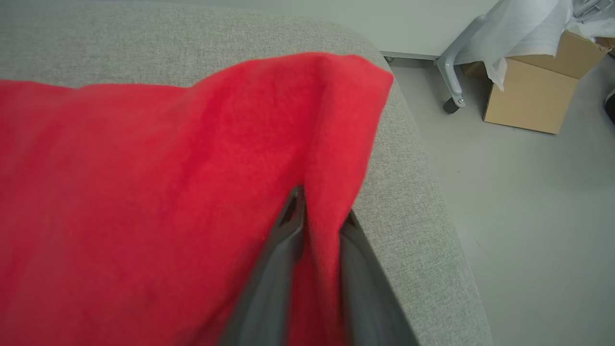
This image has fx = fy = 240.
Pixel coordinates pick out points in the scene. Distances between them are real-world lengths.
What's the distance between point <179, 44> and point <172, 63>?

1.9 centimetres

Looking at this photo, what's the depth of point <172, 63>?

16.0 centimetres

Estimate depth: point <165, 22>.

17.2 centimetres

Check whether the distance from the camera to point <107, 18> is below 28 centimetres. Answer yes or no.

Yes

